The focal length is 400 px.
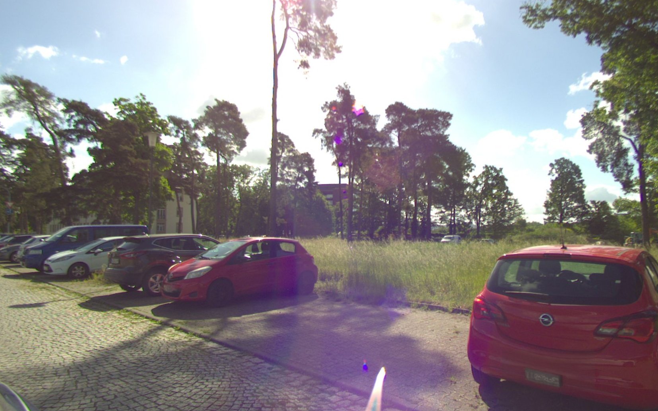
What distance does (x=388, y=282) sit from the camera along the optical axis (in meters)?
9.83

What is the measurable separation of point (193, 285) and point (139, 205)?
47.8 meters

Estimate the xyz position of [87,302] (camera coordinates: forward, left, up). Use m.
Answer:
(10.26, 6.14, -2.41)

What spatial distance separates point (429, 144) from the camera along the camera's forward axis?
170 ft

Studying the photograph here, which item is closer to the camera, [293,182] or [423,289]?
[423,289]

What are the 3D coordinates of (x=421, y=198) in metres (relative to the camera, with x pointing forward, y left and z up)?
(65.79, -15.63, 1.10)

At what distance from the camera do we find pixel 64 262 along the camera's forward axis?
14522 millimetres

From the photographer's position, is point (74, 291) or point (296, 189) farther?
point (296, 189)

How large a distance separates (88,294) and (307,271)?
667 cm

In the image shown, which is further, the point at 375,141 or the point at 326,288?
the point at 375,141

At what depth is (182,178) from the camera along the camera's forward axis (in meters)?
80.3

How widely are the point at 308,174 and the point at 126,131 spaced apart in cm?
3968

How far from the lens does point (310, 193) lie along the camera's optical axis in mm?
73678

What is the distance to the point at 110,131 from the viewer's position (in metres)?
41.0

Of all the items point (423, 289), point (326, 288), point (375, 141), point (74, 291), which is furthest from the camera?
point (375, 141)

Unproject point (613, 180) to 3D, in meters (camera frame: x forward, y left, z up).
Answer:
(39.28, -28.99, 2.51)

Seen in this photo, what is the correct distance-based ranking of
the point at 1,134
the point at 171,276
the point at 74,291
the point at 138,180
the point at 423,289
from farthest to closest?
the point at 1,134 → the point at 138,180 → the point at 74,291 → the point at 423,289 → the point at 171,276

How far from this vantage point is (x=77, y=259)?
1471 centimetres

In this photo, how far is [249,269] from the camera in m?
9.16

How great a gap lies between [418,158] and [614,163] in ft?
80.6

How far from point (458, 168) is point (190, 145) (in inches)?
1789

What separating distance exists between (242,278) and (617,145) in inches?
1777

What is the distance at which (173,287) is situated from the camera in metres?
8.68
